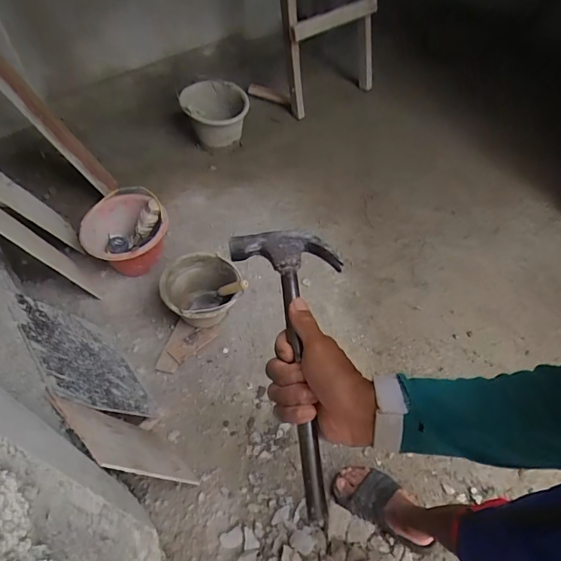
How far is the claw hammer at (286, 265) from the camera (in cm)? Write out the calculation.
Opposite edges: (238, 235), (325, 526)
Actual span parallel to the image plane ≈ 31.8 cm
Span in pixels = √((325 − 238)² + (526 − 235)²) = 304 px
Focal length ≈ 430 px
Distance from the camera = focal length × actual span / span in pixels = 430 × 31.8 / 304 = 45.0 cm
